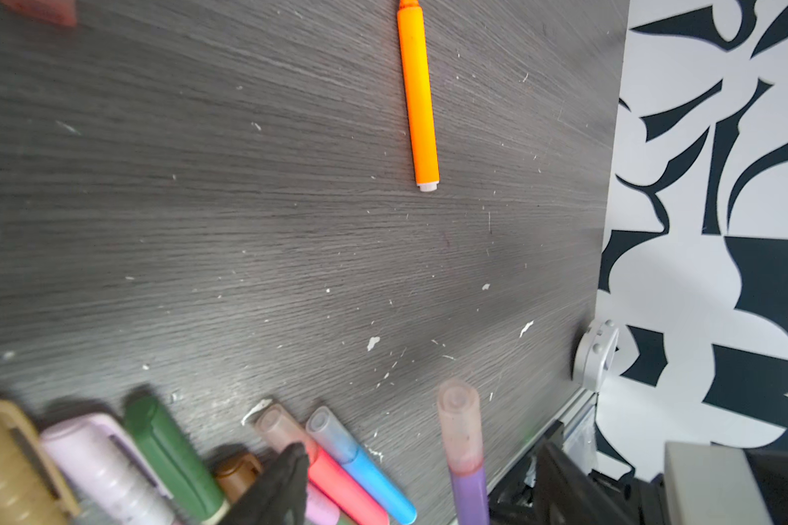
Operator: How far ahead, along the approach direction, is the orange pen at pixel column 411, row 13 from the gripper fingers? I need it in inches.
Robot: Looks like 7 in.
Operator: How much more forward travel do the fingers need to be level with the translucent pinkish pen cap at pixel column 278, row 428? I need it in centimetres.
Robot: Looks like 5 cm.
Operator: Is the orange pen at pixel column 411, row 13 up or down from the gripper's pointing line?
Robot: In the tool frame, pointing straight at the orange pen at pixel column 411, row 13 requires the gripper to move up.
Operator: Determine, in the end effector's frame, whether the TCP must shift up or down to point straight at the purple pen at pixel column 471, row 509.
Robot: To aim directly at the purple pen at pixel column 471, row 509, the end effector must shift, in its own frame, down.
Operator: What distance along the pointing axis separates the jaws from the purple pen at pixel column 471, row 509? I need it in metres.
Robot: About 0.03 m along the axis.
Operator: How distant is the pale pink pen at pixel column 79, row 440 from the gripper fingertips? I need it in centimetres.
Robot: I estimate 11 cm.
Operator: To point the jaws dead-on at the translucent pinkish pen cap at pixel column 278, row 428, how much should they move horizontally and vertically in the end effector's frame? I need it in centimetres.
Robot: It's 7 cm to the left and 5 cm down.
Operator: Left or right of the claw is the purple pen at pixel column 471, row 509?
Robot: Right for the purple pen at pixel column 471, row 509.
